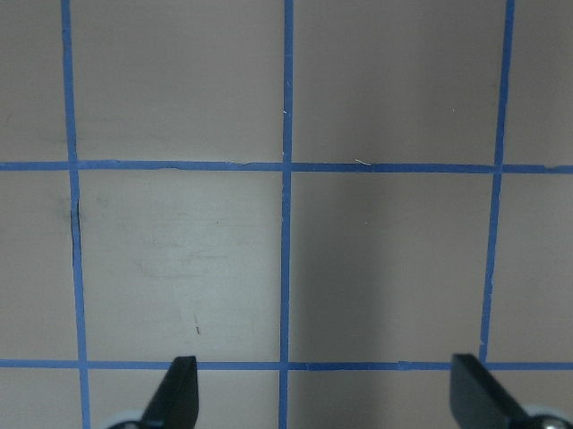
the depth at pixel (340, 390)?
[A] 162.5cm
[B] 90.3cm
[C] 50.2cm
[C] 50.2cm
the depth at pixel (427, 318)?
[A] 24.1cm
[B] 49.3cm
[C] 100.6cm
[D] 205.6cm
[B] 49.3cm
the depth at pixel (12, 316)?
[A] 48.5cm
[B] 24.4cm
[A] 48.5cm
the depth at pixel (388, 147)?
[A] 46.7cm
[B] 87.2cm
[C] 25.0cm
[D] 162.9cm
[A] 46.7cm
